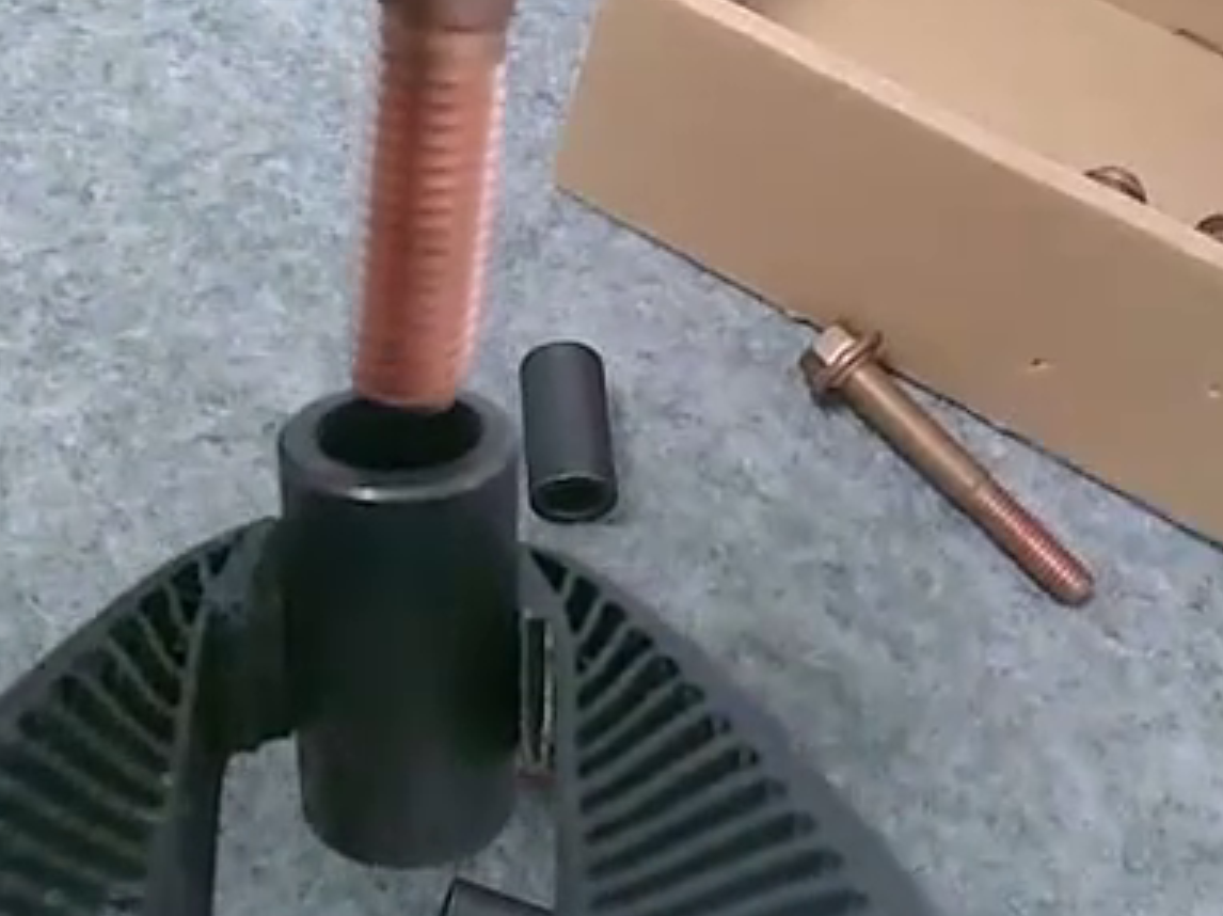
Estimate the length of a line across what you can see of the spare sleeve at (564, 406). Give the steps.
Physical size ≈ 3.8 cm
Edges: (557, 341), (577, 522)
Size in the image = √((577 - 557)² + (522 - 341)²) = 182 px
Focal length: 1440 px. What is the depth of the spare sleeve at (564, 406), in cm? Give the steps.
Distance = focal length × physical size / size in the image = 1440 × 3.8 / 182 = 30.1 cm
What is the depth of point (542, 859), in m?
0.248
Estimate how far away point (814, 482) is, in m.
0.309
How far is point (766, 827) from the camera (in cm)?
9.1
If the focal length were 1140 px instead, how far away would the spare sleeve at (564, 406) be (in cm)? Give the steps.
Distance = focal length × physical size / size in the image = 1140 × 3.8 / 182 = 23.8 cm
